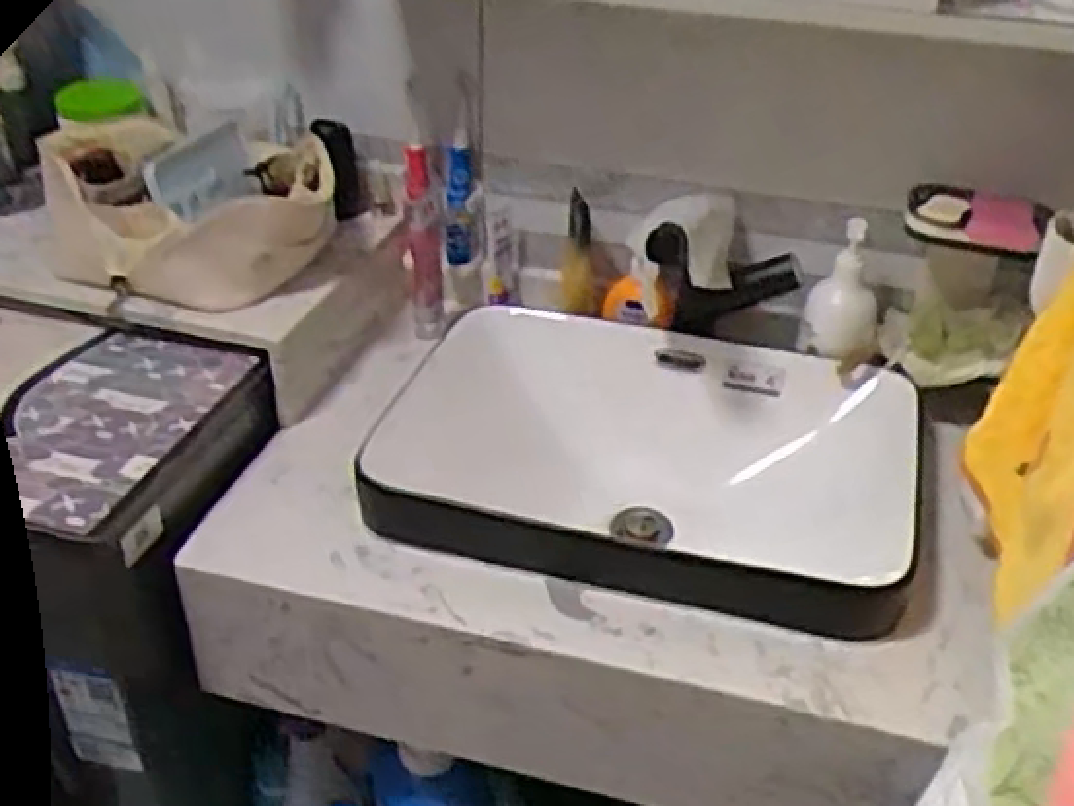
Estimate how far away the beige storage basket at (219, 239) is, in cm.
91.5
